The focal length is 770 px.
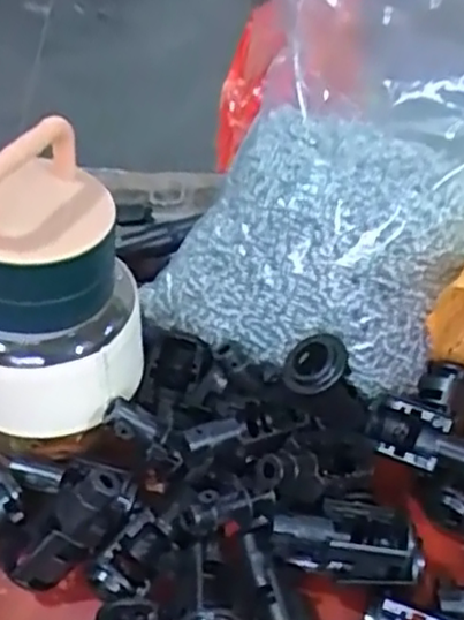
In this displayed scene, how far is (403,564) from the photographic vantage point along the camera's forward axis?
0.271m

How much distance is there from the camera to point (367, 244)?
0.308 metres

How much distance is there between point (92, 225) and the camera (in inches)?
11.28

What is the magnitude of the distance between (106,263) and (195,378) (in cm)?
7.8

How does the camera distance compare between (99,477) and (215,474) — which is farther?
(215,474)

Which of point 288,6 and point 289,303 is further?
point 288,6

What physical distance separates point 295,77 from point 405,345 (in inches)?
5.06

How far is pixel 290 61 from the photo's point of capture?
35.5cm

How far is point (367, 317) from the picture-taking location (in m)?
0.319

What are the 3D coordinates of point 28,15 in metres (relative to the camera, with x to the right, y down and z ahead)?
(-0.576, -0.831, 2.356)

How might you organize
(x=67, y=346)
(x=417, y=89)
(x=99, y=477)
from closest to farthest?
(x=99, y=477) < (x=67, y=346) < (x=417, y=89)

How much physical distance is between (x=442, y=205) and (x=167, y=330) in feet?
0.446

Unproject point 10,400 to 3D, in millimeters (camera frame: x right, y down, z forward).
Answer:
(-85, 35, 302)

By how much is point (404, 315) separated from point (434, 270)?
0.022 meters

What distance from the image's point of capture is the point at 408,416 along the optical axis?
0.320 m

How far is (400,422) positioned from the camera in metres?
0.322

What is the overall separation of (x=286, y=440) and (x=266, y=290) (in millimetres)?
64

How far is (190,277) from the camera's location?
34.9 cm

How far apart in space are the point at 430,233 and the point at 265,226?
0.067 meters

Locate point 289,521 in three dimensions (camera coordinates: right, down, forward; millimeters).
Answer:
(21, 77, 276)

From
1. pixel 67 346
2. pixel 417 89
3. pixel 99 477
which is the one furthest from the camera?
pixel 417 89

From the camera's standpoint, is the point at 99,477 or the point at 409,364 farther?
the point at 409,364

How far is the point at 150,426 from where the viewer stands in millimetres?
310
